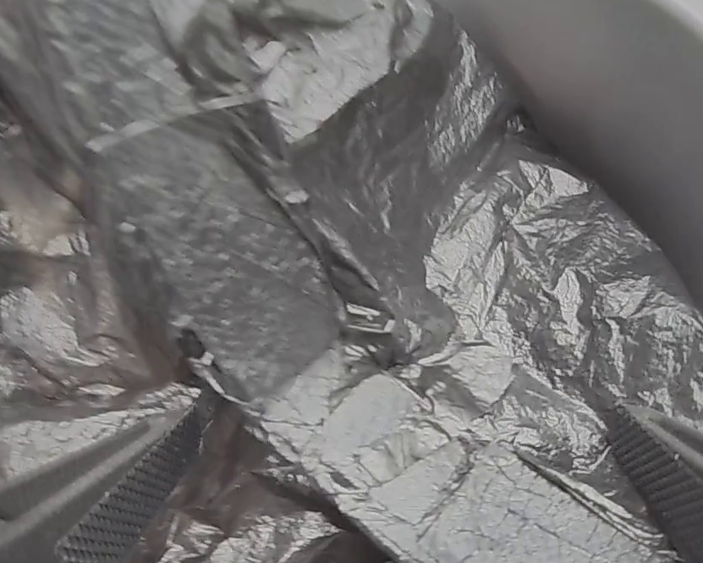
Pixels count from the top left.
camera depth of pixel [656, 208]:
12 cm
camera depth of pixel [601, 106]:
12 cm
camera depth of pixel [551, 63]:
12 cm
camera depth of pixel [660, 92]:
10 cm
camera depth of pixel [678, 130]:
10 cm
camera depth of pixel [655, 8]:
8 cm
